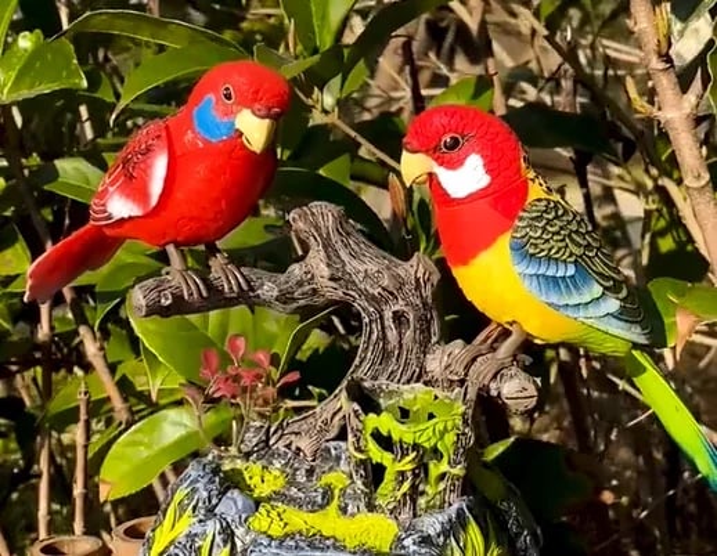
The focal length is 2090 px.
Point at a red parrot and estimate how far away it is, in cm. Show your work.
Position in the image: (180, 183)
Edge pixels: (25, 299), (285, 83)
Size in pixels = sqrt((285 - 25)^2 + (299 - 83)^2) = 338 px
Real size: about 15.0 cm
Distance from the camera = focal length * real size / size in pixels = 2090 * 15.0 / 338 = 92.8 cm
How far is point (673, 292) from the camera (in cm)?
99.1
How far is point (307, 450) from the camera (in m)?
0.886
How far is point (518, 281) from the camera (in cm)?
89.8
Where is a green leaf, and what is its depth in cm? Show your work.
Position in the image: (146, 28)
Edge pixels: (75, 20), (237, 47)
Size in pixels = sqrt((237 - 75)^2 + (47 - 20)^2) = 164 px
Real size: about 8.0 cm
Distance from the camera = focal length * real size / size in pixels = 2090 * 8.0 / 164 = 102.0 cm
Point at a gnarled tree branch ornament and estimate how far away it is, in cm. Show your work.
Position in the image: (378, 310)
Edge pixels: (140, 282), (536, 390)
Size in pixels = sqrt((536 - 140)^2 + (390 - 282)^2) = 410 px
Real size: about 18.0 cm
Distance from the camera = focal length * real size / size in pixels = 2090 * 18.0 / 410 = 91.8 cm
